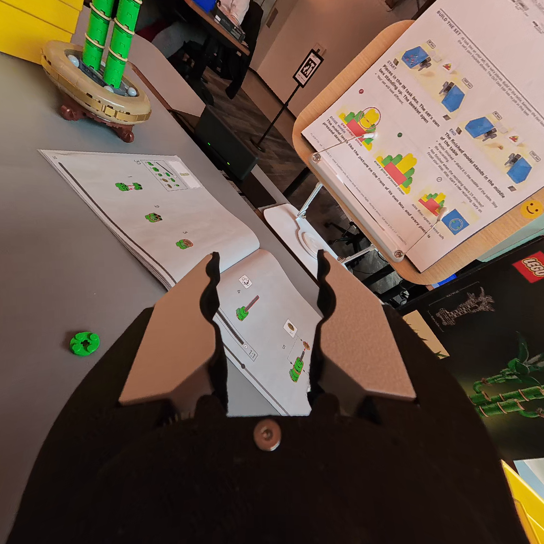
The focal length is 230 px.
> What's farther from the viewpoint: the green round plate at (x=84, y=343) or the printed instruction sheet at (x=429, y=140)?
the printed instruction sheet
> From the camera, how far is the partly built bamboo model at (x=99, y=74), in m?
0.263m
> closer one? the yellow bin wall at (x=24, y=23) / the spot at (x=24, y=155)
the spot at (x=24, y=155)
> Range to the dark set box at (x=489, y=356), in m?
0.263m
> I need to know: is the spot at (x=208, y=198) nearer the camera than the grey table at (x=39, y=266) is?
no
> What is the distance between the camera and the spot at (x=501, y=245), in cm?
357.9cm
